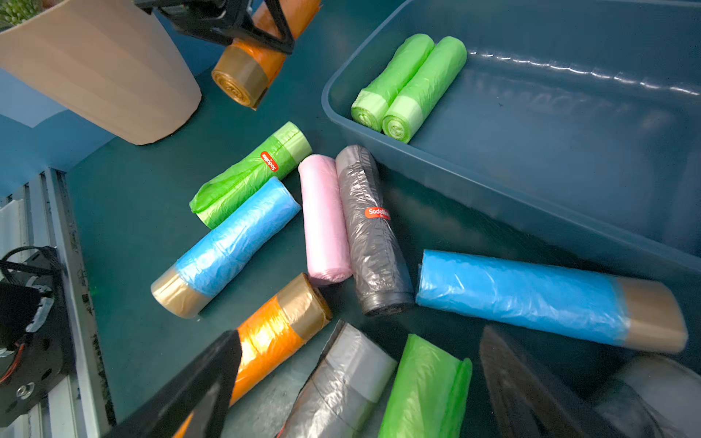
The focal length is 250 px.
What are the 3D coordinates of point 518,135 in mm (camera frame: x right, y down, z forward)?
(189, -77, 275)

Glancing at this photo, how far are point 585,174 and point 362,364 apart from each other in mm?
266

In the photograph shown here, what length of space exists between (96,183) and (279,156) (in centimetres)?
37.3

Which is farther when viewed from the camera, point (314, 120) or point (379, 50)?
point (314, 120)

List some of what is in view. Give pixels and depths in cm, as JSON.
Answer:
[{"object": "grey roll", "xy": [342, 387], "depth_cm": 16.4}, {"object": "green roll", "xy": [424, 391], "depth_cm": 15.6}]

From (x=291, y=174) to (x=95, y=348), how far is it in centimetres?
28.2

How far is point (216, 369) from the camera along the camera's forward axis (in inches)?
3.28

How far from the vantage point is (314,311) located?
0.197 m

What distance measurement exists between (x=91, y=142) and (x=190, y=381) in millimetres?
629

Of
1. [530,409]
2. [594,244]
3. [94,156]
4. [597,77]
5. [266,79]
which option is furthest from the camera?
[94,156]

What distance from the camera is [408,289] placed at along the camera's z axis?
19.4 cm

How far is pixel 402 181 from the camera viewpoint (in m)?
0.281

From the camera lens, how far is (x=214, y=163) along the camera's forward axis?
0.376 m

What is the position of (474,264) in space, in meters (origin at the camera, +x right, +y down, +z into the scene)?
(0.094, 0.038, 0.184)

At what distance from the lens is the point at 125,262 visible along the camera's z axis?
320mm

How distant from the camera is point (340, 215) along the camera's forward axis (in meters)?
0.244

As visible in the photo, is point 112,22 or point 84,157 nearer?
point 112,22

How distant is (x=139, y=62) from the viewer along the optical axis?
0.354 m
